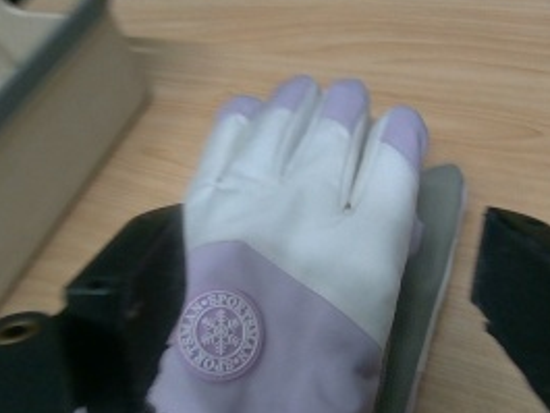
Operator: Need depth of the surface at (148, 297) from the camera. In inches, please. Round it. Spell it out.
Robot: three inches
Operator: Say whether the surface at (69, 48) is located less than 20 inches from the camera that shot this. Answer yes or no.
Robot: yes
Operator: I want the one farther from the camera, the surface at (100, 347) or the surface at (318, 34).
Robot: the surface at (318, 34)
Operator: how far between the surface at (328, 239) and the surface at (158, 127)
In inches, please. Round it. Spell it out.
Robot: eight inches
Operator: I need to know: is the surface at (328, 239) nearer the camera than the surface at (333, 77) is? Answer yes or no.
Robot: yes
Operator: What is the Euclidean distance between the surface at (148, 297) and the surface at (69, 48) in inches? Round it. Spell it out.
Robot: nine inches
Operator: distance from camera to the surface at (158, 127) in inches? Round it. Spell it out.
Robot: thirteen inches
